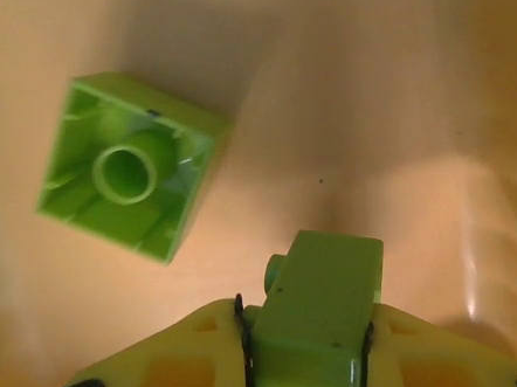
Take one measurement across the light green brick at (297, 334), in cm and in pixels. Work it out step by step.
True size ≈ 1.9 cm
Edges: (251, 328), (364, 343)
Apparent size = √((364 - 251)² + (343 - 328)²) = 114 px
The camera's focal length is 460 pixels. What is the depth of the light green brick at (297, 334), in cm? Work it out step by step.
Distance from the camera = focal length · true size / apparent size = 460 · 1.9 / 114 = 7.7 cm
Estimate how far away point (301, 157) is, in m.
0.120
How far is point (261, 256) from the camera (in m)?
0.128
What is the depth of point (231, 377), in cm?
6.4
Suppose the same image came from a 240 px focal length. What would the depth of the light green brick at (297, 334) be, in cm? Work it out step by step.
Distance from the camera = focal length · true size / apparent size = 240 · 1.9 / 114 = 4.0 cm
